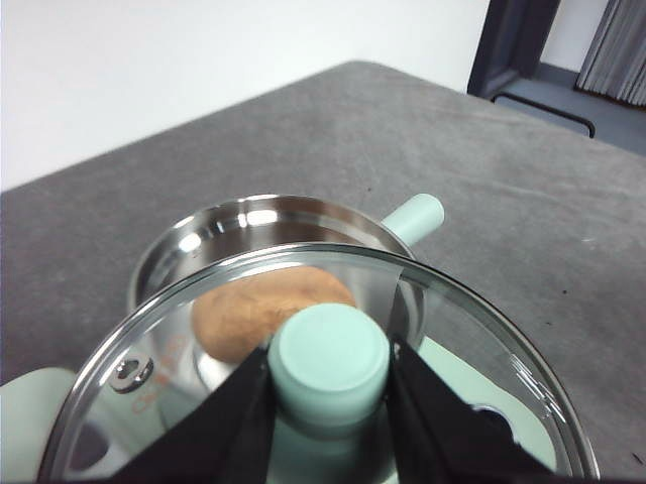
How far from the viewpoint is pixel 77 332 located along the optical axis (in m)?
0.377

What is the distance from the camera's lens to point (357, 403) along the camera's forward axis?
10.1 cm

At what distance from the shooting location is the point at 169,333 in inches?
6.91

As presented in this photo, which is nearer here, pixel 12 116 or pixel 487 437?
pixel 487 437

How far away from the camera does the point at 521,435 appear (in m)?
0.254

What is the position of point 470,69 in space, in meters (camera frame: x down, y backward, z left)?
(-0.519, -1.376, -0.419)

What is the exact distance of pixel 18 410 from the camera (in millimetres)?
241

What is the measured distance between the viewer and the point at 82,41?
498 mm

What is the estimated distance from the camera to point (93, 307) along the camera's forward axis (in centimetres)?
39.8

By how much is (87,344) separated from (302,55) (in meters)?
0.590

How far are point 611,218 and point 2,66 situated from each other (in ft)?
2.266

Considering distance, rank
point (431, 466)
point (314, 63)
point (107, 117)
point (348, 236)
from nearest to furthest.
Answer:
1. point (431, 466)
2. point (348, 236)
3. point (107, 117)
4. point (314, 63)

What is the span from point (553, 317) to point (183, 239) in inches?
13.59

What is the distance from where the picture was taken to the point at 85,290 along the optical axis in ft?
1.346

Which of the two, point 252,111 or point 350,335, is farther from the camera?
point 252,111

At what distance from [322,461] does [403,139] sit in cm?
60.5

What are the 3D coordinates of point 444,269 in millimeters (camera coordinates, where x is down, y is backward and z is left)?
(28, -471, -117)

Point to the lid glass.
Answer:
(253, 308)
